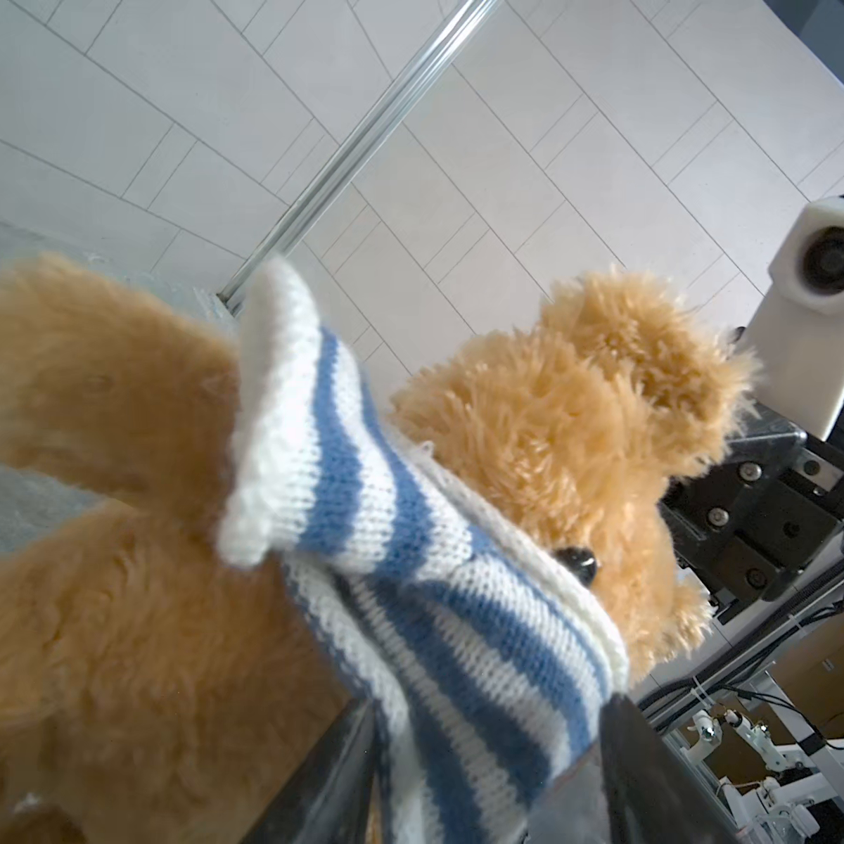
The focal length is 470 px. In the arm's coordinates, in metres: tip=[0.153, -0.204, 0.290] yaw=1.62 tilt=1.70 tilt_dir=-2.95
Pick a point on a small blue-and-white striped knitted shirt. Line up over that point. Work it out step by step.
Small blue-and-white striped knitted shirt: at (348, 520)
Spot straight below the gripper: (482, 722)
Gap right in the image ≈ -0.046 m
Gap up in the image ≈ -0.006 m, after correcting for the viewing angle (in raw pixels, the point is above the landing spot)
Image right, in the arm's axes = (cos(yaw), sin(yaw)) = (cos(1.62), sin(1.62)) = (-0.049, 0.999)
Image up, in the arm's axes = (-sin(yaw), cos(yaw)) = (-0.999, -0.049)
Move = gap right × image right + gap up × image up = -0.046 × (-0.049, 0.999) + (-0.006) × (-0.999, -0.049) = (0.008, -0.046) m
Target = tip + move = (0.153, -0.204) + (0.008, -0.046) = (0.161, -0.250) m
Length of the move = √(0.008² + (-0.046)²) = 0.047 m
Already lined up (within 0.02 m)? 0.047 ≥ 0.02, so no
